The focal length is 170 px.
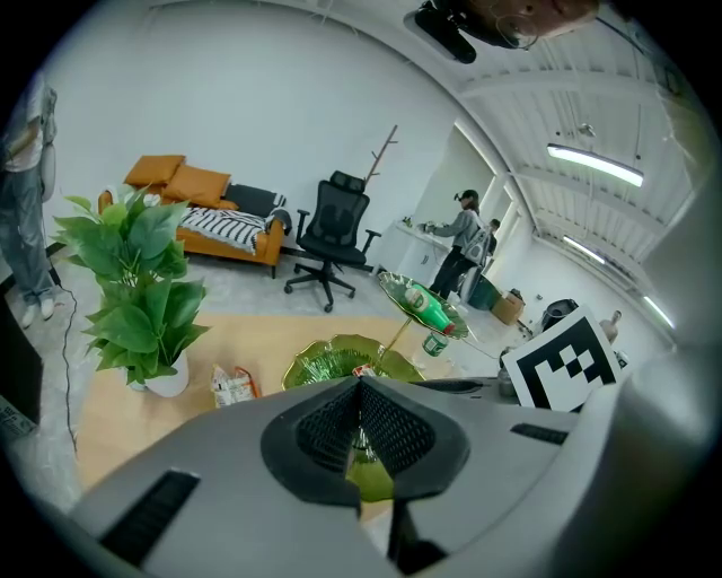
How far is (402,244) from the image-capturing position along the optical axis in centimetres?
199.9

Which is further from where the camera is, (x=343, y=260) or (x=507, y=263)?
(x=507, y=263)

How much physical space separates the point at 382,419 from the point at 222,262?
1746 mm

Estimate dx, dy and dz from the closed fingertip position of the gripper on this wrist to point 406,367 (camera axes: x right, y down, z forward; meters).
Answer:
(0.068, 0.067, 0.140)

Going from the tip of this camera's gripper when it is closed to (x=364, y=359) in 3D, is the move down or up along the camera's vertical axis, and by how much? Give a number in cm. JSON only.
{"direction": "down", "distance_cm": 5.0}

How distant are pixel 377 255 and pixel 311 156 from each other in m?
1.476

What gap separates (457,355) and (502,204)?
3559 mm

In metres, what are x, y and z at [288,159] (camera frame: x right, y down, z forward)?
(-0.703, -1.314, 1.387)

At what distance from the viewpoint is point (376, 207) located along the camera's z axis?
1956 mm

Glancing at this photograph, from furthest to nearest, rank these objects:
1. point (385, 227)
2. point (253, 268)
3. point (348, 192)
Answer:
1. point (385, 227)
2. point (348, 192)
3. point (253, 268)

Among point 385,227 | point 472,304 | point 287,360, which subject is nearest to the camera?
point 287,360

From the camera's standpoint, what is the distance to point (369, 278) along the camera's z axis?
2.273 m

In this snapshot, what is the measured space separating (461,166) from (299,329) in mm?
3128

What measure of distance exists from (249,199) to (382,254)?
5.616ft

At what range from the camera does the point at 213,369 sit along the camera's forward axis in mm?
231

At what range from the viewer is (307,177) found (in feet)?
5.093

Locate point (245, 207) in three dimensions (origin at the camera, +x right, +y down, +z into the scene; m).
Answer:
(-1.087, -0.807, 1.367)

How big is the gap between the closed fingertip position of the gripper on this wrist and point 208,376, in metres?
0.352

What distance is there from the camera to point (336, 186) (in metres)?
1.522

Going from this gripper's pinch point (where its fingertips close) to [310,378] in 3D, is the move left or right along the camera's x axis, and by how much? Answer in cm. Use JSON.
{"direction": "left", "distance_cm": 6.4}

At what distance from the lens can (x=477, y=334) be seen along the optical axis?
2.124m

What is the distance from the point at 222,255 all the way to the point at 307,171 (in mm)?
1176

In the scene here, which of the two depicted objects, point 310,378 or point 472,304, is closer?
point 310,378

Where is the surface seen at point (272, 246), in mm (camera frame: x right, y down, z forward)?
(-661, -341, 1206)

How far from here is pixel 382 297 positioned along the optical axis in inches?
76.11

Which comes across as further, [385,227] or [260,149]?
[385,227]

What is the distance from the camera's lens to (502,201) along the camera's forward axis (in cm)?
277.5
